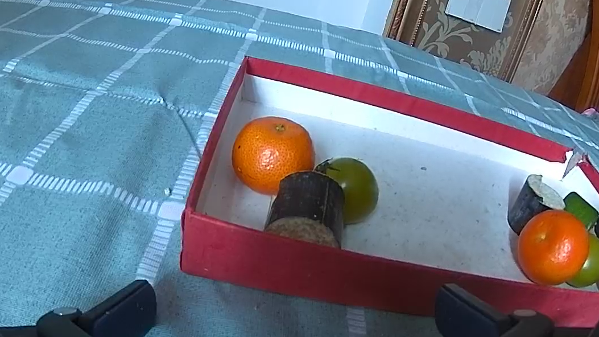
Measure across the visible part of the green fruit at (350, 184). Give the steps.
Real span ≈ 3.3 cm
Edge pixels: (336, 158), (367, 215)
Span in pixels = √((367 - 336)² + (215 - 158)²) = 65 px
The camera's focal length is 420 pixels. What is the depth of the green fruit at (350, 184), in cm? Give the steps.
Depth = focal length · real span / span in pixels = 420 · 3.3 / 65 = 21.3 cm
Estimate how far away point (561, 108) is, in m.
0.630
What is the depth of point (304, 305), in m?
0.174
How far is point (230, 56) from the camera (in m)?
0.396
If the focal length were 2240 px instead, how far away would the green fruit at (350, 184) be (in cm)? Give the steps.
Depth = focal length · real span / span in pixels = 2240 · 3.3 / 65 = 113.7 cm
